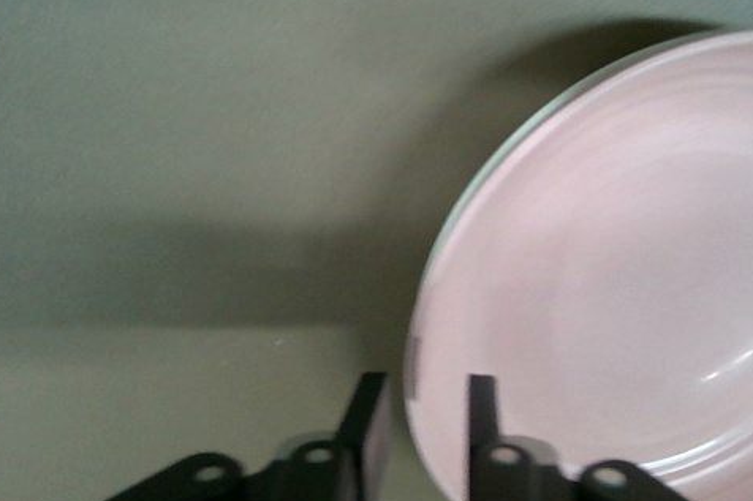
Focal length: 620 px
Input: To aim straight at the pale pink plate at pixel (701, 269), how far up or down in the tool frame should the gripper travel? Tell me briefly.
Output: About 37 mm up.
Input: how far forward along the approach axis is the pale pink plate at pixel (701, 269) relative to the finger tips
Tell me briefly.
Output: Approx. 38 mm.
Input: hmm, the pale pink plate at pixel (701, 269)... left of my hand or right? Answer in a sentence.
Output: I'd say right.
